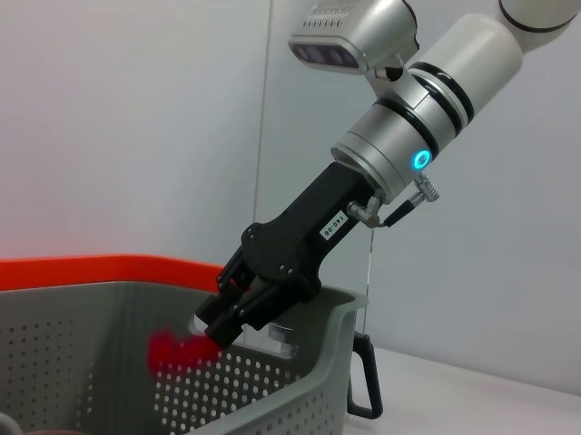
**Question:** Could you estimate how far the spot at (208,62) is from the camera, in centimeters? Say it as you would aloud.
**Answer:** sixty centimetres

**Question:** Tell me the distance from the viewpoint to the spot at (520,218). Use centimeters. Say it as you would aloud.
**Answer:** eighty-eight centimetres

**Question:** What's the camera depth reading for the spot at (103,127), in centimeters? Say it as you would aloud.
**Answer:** fifty centimetres

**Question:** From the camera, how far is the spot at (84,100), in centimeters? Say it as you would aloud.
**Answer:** forty-eight centimetres

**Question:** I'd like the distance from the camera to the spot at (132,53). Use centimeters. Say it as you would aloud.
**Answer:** fifty-two centimetres

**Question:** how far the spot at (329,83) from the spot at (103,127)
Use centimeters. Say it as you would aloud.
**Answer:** forty centimetres

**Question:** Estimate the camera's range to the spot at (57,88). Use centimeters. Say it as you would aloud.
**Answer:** forty-six centimetres

